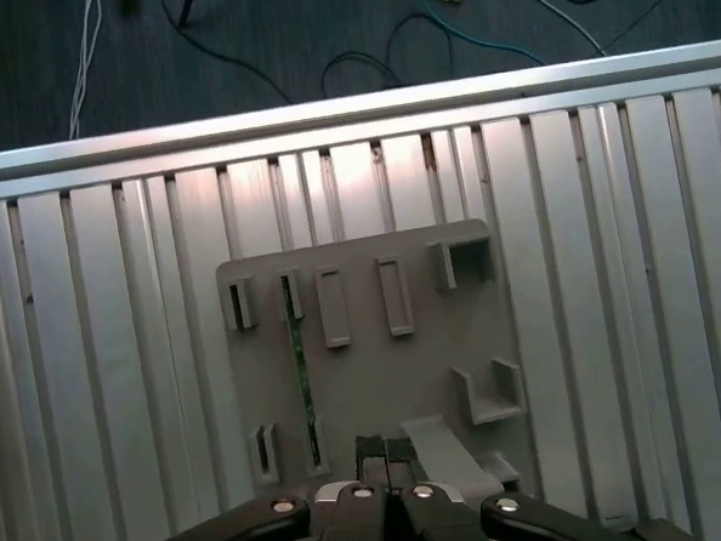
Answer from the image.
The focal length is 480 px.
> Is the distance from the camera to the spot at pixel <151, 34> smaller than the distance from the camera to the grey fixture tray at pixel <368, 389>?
No
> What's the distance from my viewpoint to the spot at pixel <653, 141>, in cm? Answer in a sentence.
In camera coordinates, the spot at pixel <653, 141> has a depth of 38.3 cm.
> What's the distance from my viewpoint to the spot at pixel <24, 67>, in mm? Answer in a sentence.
In this image, the depth of the spot at pixel <24, 67> is roughly 1185 mm.
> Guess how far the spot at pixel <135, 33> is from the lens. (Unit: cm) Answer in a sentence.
The distance between the lens and the spot at pixel <135, 33> is 119.2 cm.
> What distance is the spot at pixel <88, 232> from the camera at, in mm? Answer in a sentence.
Measured from the camera, the spot at pixel <88, 232> is 358 mm away.
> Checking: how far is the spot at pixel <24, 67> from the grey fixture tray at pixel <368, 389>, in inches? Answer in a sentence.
Taking depth into account, the spot at pixel <24, 67> and the grey fixture tray at pixel <368, 389> are 52.3 in apart.
